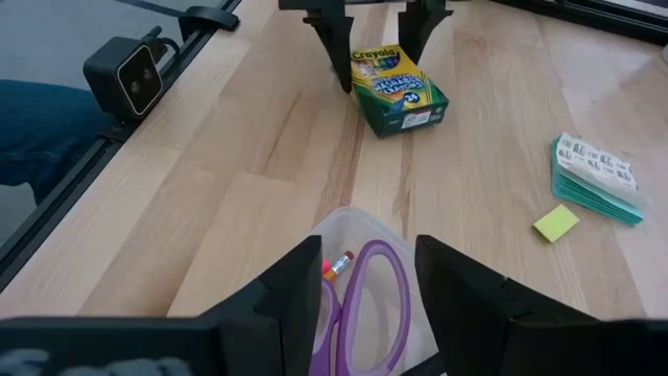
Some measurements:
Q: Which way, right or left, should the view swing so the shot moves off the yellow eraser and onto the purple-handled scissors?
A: Left
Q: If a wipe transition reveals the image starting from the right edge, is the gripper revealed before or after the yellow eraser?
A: After
